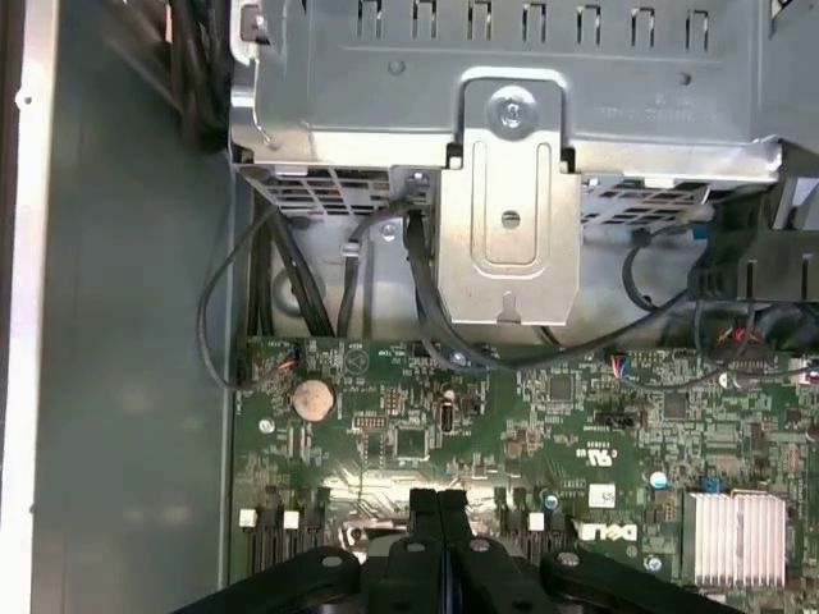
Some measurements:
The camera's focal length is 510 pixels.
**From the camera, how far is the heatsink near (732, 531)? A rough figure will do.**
That's 24cm.

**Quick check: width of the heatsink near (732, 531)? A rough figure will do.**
5cm wide.

